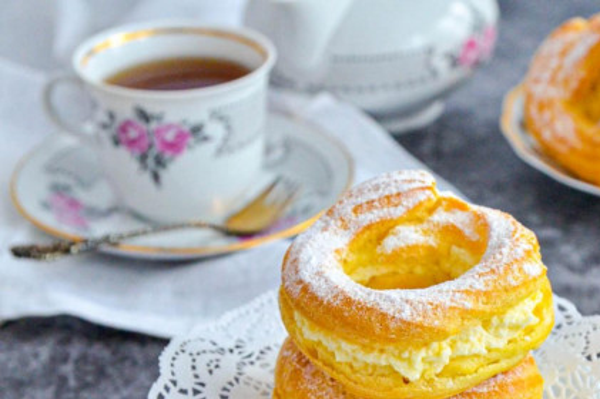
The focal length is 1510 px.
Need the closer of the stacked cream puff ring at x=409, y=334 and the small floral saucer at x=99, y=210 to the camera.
It looks like the stacked cream puff ring is nearer.
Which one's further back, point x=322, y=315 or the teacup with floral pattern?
The teacup with floral pattern is more distant.
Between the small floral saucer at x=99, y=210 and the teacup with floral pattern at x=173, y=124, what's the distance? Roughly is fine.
Roughly 6 cm in a straight line.
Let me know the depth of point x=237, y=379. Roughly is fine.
About 52 cm.
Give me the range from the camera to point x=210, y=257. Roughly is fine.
Its depth is about 62 cm.
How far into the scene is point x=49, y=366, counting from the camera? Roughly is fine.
Maybe 57 cm.
